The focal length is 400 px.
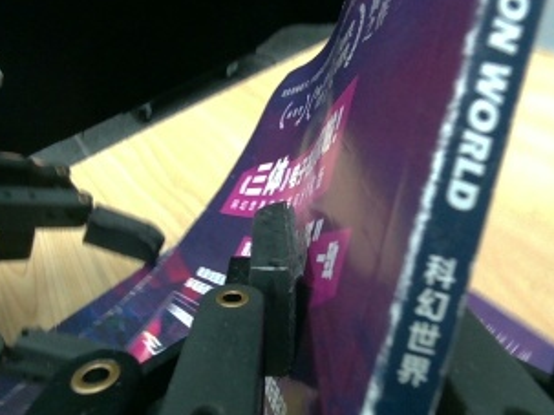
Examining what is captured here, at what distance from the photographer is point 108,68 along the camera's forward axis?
121.7 cm

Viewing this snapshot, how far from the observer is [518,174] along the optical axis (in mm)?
270

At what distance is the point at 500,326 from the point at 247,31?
1464 mm

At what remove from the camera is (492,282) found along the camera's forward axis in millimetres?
218

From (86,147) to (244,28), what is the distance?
0.712 meters

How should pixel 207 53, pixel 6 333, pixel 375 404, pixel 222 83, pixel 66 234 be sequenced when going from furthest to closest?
pixel 222 83 > pixel 207 53 > pixel 66 234 > pixel 6 333 > pixel 375 404

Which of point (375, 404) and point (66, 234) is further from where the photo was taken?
point (66, 234)

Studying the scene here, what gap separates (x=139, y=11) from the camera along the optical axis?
3.855 ft

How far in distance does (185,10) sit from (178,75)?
0.218 m

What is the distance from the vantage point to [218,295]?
7.4 centimetres

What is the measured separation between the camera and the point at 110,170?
33.8 centimetres

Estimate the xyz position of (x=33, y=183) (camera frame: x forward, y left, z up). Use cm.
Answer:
(19.7, 12.2, 1.2)

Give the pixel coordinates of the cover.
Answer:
(399, 156)

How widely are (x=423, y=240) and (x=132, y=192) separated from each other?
0.299 meters

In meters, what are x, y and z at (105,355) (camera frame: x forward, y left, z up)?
(0.062, 0.027, -0.023)

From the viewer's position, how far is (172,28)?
1.268 m

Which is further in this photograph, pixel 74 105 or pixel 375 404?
pixel 74 105

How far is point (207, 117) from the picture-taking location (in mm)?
372
